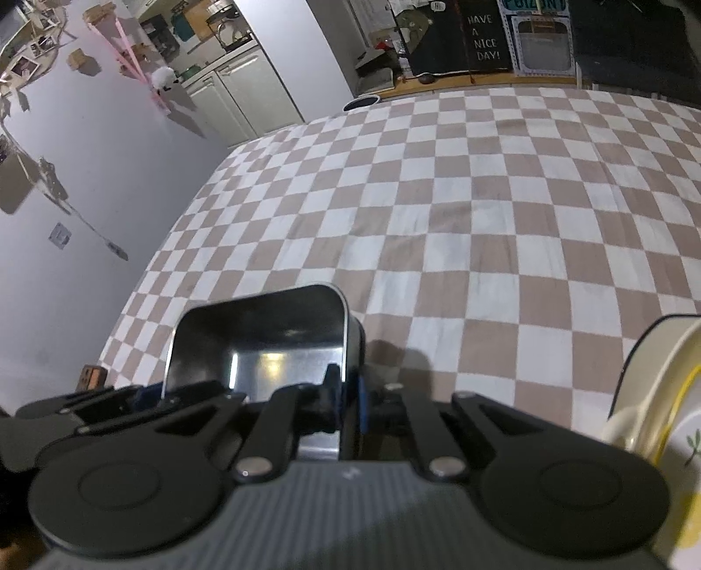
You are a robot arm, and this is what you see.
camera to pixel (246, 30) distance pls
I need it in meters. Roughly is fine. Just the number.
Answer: 1.74
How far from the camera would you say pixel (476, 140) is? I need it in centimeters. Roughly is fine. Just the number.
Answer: 32
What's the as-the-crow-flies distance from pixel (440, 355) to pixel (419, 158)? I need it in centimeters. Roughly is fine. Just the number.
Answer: 23
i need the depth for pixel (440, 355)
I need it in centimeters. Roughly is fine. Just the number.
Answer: 21
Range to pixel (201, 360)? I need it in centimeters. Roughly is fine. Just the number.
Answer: 20
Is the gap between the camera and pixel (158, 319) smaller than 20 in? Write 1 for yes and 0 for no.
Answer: 1
